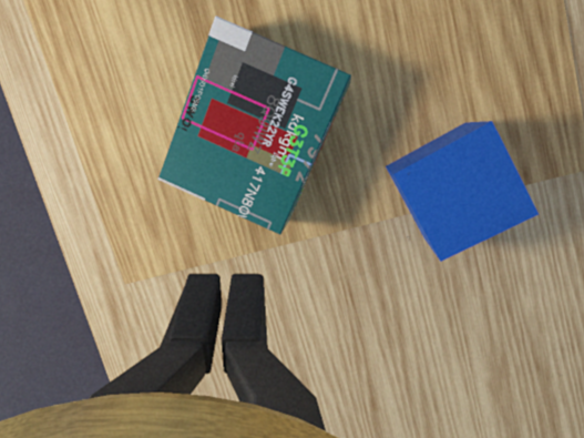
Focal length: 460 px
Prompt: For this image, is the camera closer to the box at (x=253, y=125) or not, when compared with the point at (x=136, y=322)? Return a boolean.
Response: true

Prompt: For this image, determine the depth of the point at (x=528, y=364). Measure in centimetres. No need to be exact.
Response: 28

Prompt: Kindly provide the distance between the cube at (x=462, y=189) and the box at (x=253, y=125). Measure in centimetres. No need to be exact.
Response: 10

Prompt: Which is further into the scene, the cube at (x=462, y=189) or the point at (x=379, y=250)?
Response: point at (x=379, y=250)

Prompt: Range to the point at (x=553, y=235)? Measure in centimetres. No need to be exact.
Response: 26

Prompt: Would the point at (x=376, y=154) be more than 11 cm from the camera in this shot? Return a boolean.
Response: true

